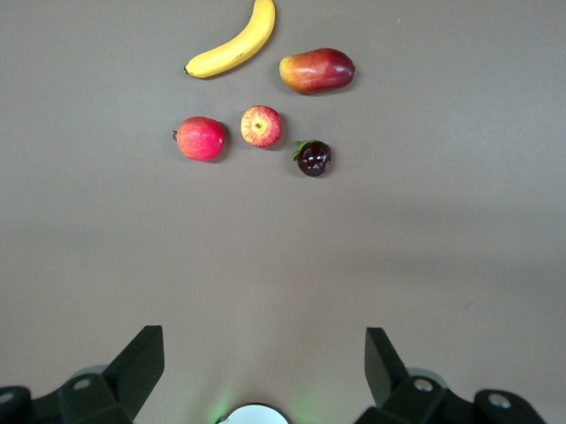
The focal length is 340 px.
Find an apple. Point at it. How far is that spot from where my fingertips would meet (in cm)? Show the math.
Where the fingertips would meet: at (264, 345), depth ≈ 16.4 cm
Apple: at (262, 132), depth ≈ 55.5 cm
Ahead = object depth - fingertip depth = 55.5 - 16.4 = 39.1 cm
Right of the fingertips ≈ -2.8 cm
Down from the fingertips ≈ -19.8 cm
Distance = √(ahead² + right² + down²) = √(39.1² + (-2.8)² + (-19.8)²) = 43.9 cm
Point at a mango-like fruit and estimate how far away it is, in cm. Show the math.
Position in the image: (321, 70)
Edge pixels: (283, 79), (352, 62)
Span in the image = √((352 - 283)² + (79 - 62)²) = 71 px
Physical span ≈ 11.4 cm
Depth = focal length · physical span / span in the image = 340 · 11.4 / 71 = 54.6 cm
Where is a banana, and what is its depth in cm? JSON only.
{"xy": [213, 62], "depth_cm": 57.1}
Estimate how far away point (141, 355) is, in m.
0.129
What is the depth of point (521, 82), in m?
0.574
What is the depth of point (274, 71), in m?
0.599
